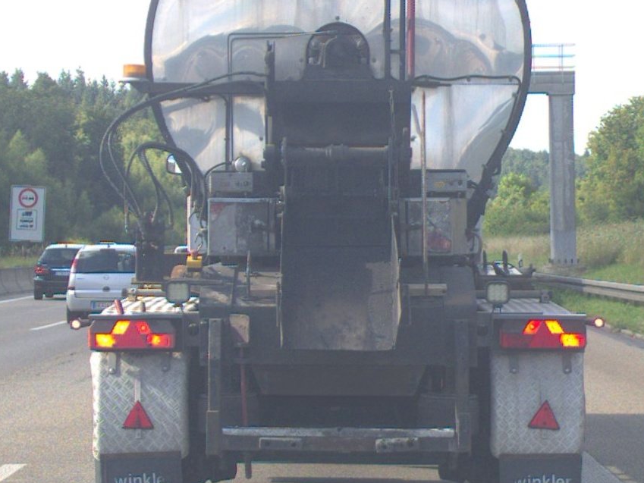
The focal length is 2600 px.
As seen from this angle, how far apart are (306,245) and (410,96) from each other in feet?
2.96

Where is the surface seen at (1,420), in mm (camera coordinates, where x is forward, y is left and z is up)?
(22678, 2806, -1550)

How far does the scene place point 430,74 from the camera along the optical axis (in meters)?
13.1

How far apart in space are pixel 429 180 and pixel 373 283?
2.26 ft

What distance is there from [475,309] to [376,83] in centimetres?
126

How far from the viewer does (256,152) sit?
13144 mm

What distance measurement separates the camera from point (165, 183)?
12.5 meters

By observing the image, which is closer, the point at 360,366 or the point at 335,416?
the point at 360,366

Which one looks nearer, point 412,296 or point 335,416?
point 412,296

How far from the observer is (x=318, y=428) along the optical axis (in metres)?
14.3

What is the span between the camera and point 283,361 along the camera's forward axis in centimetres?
1249

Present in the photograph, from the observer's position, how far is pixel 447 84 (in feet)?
43.1

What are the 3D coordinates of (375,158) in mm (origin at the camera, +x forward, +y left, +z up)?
(12914, -265, 408)

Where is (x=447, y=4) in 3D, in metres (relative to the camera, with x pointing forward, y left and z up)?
(13.13, -0.63, 1.19)

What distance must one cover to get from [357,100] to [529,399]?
1754 millimetres

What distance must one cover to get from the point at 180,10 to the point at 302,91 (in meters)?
0.82

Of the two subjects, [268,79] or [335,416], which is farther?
[335,416]

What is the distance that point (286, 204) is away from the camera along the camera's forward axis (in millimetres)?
12896

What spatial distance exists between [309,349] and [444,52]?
1.85 m

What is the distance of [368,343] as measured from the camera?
1235cm

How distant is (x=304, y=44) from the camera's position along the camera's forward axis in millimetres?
13151
